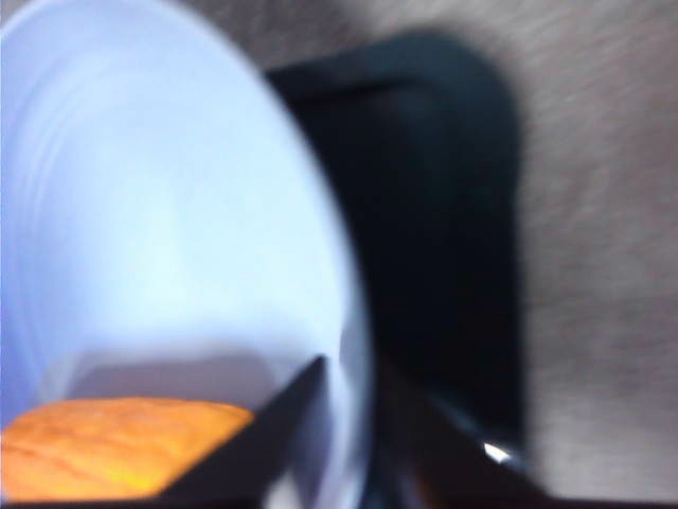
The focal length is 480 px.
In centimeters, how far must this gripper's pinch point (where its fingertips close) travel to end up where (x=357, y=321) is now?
1.2

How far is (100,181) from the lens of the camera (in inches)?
6.76

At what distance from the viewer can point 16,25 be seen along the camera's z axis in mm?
161

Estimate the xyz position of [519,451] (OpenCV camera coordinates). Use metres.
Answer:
(0.041, 0.048, 0.116)

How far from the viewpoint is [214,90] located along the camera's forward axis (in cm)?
14.1

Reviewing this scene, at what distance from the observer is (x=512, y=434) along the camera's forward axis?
11.6 cm

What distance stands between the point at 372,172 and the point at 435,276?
33 millimetres

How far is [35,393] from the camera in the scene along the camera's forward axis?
20.2cm

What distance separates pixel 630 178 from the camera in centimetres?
10.1

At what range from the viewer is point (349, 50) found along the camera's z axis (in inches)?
4.92

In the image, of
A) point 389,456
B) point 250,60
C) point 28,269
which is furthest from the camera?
point 28,269

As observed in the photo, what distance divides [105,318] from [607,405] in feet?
0.55

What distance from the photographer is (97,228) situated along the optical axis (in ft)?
0.58

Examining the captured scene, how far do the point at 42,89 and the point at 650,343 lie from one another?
0.20 m

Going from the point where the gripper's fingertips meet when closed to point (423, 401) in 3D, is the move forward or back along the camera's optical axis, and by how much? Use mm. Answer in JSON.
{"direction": "back", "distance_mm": 30}

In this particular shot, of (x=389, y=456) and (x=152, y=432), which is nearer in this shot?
(x=389, y=456)

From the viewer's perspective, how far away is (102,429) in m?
0.14

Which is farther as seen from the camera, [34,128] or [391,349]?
[34,128]

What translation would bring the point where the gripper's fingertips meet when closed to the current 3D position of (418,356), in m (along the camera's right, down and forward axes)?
(0.018, -0.002, 0.004)

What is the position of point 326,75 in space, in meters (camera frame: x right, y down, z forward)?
(-0.006, -0.048, 0.130)

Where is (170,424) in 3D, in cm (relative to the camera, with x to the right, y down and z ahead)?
(-4.9, 4.7, 13.3)

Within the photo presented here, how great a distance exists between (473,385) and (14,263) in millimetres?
193

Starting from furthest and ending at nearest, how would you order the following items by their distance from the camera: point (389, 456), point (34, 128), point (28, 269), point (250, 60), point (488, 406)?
point (28, 269) → point (34, 128) → point (250, 60) → point (488, 406) → point (389, 456)

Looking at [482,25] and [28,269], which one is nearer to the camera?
[482,25]

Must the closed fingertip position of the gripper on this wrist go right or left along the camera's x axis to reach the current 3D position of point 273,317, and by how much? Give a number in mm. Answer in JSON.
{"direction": "left", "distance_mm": 23}

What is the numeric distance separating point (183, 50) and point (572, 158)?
0.365 ft

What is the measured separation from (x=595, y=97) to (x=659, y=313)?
48 mm
